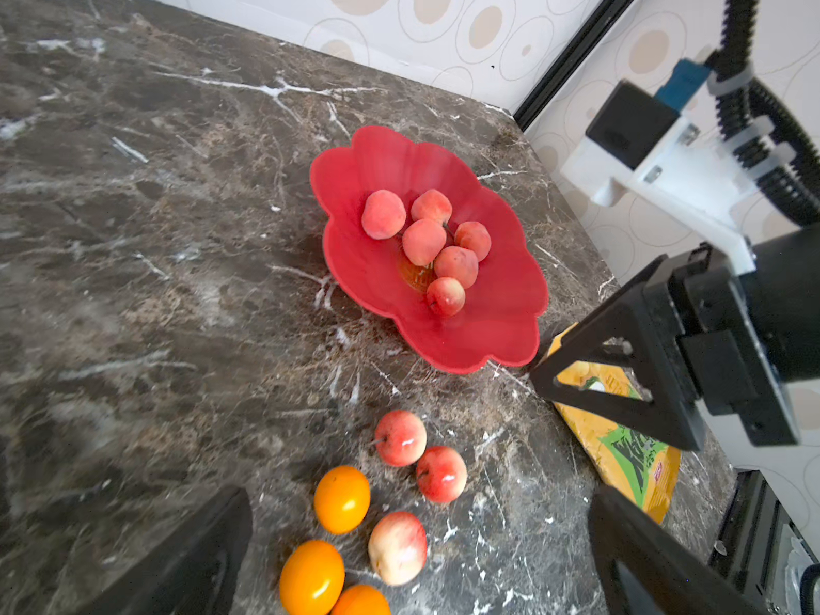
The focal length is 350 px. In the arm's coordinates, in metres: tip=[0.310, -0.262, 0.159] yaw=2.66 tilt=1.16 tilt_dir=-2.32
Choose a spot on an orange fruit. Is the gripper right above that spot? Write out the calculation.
Orange fruit: at (342, 498)
Spot straight below the gripper: (289, 540)
Error right in the image: about 0.019 m
Error up in the image: about 0.018 m
Image right, in the arm's axes = (cos(yaw), sin(yaw)) = (cos(2.66), sin(2.66)) = (-0.886, 0.463)
Image up, in the arm's axes = (-sin(yaw), cos(yaw)) = (-0.463, -0.886)
Move = error right * image right + error up * image up = 0.019 * (-0.886, 0.463) + 0.018 * (-0.463, -0.886) = (-0.025, -0.007) m
Goal = tip + move = (0.310, -0.262) + (-0.025, -0.007) = (0.285, -0.269) m
Length of the move = sqrt((-0.025)^2 + (-0.007)^2) = 0.026 m
Lined up (within 0.02 m)? 0.026 >= 0.02, so no
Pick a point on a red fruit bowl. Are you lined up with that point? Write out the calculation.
Red fruit bowl: at (493, 330)
Spot straight below the gripper: (289, 540)
Error right in the image: about 0.157 m
Error up in the image: about 0.167 m
Image right, in the arm's axes = (cos(yaw), sin(yaw)) = (cos(2.66), sin(2.66)) = (-0.886, 0.463)
Image up, in the arm's axes = (-sin(yaw), cos(yaw)) = (-0.463, -0.886)
Move = error right * image right + error up * image up = 0.157 * (-0.886, 0.463) + 0.167 * (-0.463, -0.886) = (-0.216, -0.075) m
Goal = tip + move = (0.310, -0.262) + (-0.216, -0.075) = (0.094, -0.337) m
Length of the move = sqrt((-0.216)^2 + (-0.075)^2) = 0.229 m
Lined up (within 0.02 m)? 0.229 >= 0.02, so no
